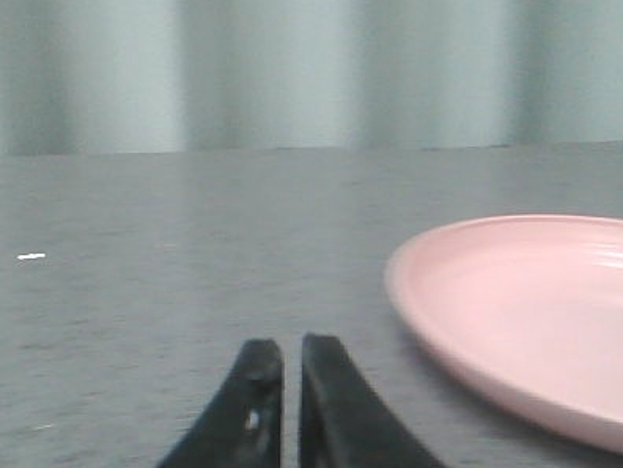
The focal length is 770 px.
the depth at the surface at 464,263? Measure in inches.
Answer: Approximately 16.2 inches.
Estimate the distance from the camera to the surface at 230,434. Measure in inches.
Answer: Approximately 3.3 inches.
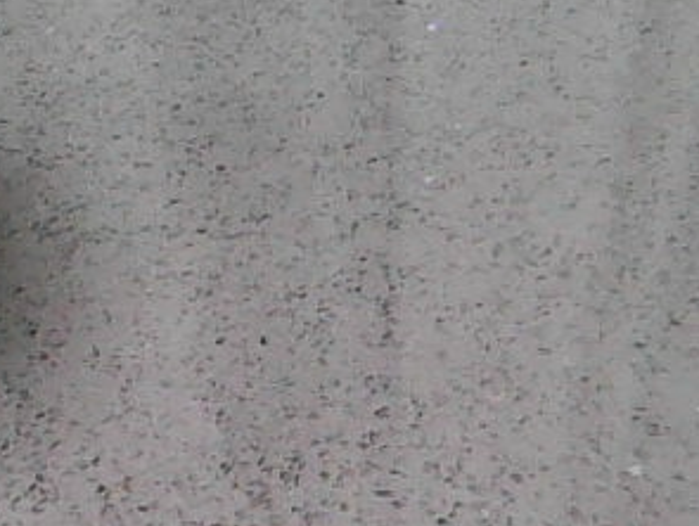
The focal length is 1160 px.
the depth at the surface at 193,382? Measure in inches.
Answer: Approximately 11.4 inches.
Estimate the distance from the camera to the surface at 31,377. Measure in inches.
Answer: Approximately 11.4 inches.
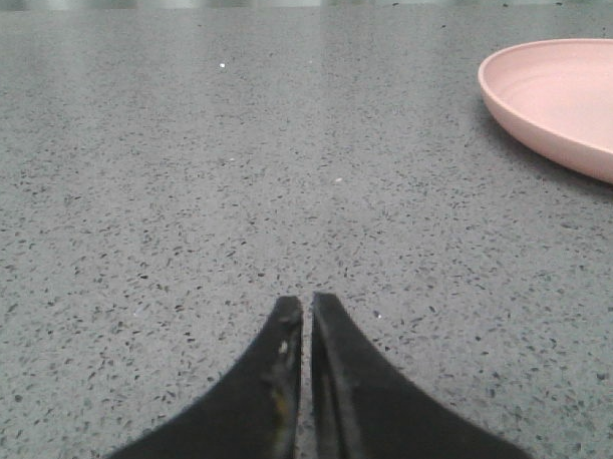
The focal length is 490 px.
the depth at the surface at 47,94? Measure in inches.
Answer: Approximately 14.2 inches.
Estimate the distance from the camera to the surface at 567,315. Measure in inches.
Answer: Approximately 7.1 inches.
